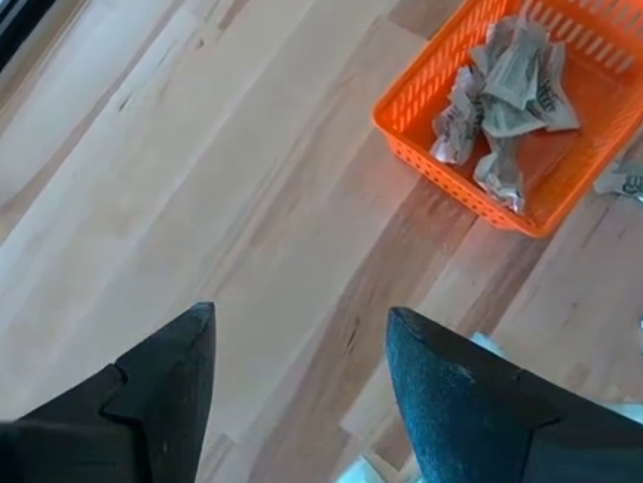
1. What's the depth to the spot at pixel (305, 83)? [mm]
The camera is 345 mm from the spot at pixel (305, 83).
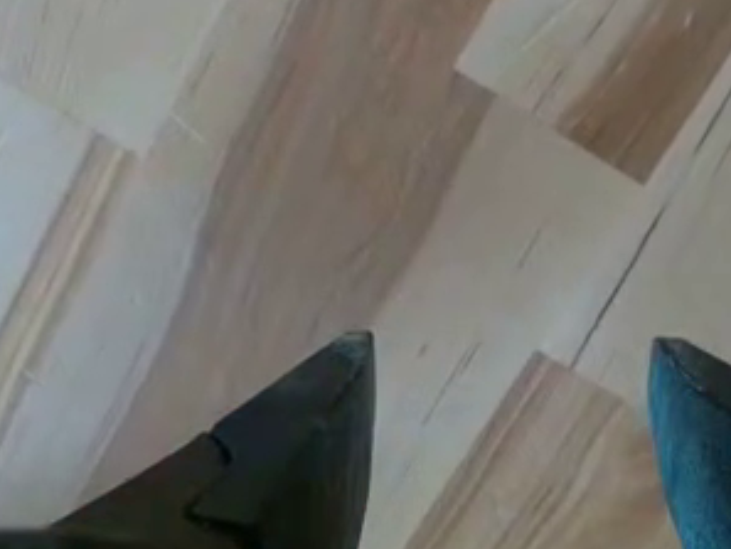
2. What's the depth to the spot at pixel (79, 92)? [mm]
The camera is 165 mm from the spot at pixel (79, 92).
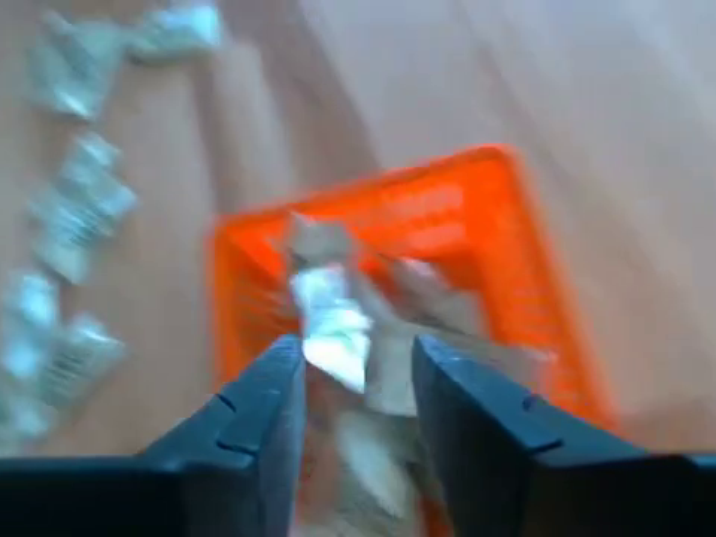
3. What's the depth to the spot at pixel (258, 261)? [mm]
The camera is 197 mm from the spot at pixel (258, 261).
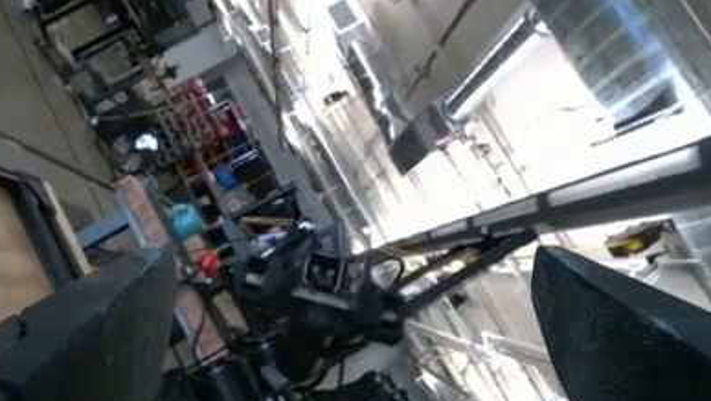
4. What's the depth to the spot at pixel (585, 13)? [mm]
The camera is 2211 mm from the spot at pixel (585, 13).
